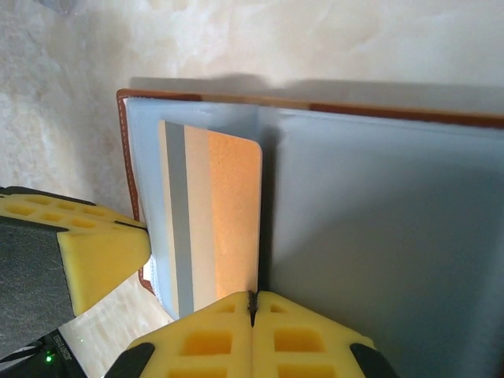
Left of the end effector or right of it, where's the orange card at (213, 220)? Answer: left
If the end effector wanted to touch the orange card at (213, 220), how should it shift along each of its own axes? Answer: left: 0.5 inches, then up: 0.9 inches, then forward: 0.6 inches
